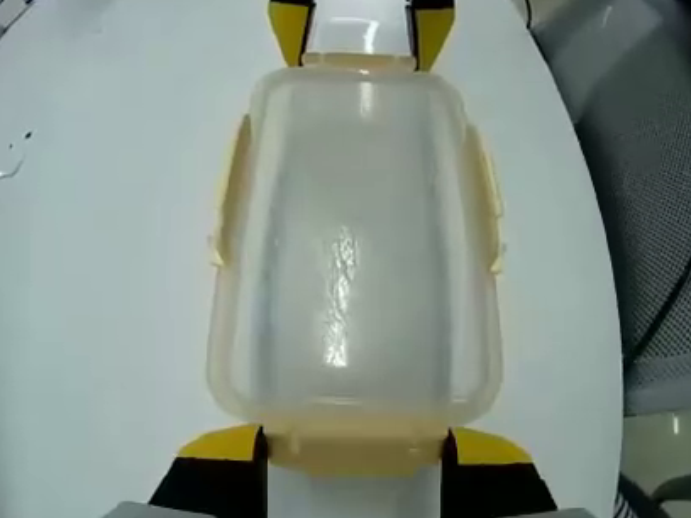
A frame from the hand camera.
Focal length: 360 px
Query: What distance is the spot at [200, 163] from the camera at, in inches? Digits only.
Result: 9.9
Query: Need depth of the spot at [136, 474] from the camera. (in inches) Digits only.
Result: 6.7
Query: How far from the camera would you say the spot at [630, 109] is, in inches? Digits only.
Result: 9.3
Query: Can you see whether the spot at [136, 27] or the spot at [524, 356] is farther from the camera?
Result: spot at [136, 27]
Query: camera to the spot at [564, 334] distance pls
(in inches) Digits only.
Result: 8.0
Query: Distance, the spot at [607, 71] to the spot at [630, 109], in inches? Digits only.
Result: 2.4
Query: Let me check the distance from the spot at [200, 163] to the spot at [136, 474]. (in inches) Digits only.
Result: 8.9
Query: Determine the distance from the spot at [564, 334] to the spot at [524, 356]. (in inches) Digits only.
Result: 1.4
